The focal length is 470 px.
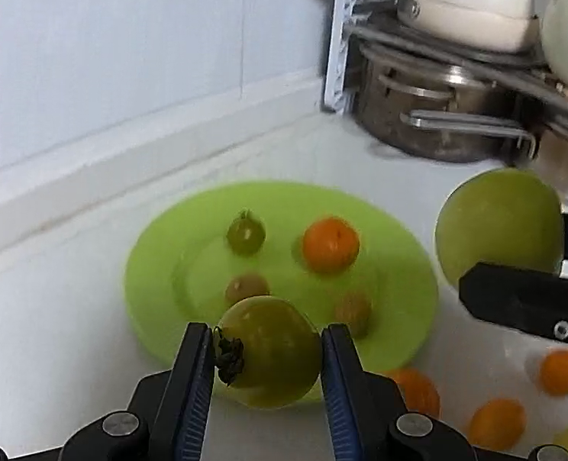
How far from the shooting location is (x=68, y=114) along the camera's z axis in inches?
14.03

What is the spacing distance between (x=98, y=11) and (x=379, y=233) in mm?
293

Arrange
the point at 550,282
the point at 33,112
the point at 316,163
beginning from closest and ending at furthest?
the point at 550,282 → the point at 33,112 → the point at 316,163

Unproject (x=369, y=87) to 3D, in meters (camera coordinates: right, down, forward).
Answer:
(0.099, -0.164, 0.517)

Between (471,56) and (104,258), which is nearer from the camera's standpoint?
(104,258)

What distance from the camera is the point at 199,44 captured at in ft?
1.391

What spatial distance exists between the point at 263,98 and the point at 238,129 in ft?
0.154

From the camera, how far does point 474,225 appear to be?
0.140 metres

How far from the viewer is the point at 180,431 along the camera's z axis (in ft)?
0.251

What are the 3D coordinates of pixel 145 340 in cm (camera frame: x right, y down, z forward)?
(-8.3, 6.6, 26.8)

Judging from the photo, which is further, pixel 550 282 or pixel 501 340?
pixel 501 340

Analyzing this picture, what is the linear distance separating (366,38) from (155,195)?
289 millimetres

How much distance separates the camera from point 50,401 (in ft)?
0.803

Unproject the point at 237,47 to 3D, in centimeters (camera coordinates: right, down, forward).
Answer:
(-4.7, -19.0, 46.2)

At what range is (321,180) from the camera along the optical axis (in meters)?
0.463

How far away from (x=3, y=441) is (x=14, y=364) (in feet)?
0.192

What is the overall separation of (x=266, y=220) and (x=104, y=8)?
224mm

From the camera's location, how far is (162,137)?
16.80 inches

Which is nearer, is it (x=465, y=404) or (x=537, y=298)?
(x=537, y=298)

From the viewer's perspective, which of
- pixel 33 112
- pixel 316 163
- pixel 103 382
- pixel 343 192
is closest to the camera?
pixel 103 382

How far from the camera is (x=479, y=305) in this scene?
13.5cm

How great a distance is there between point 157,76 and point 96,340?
0.247 metres

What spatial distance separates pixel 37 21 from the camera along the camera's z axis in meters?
0.294
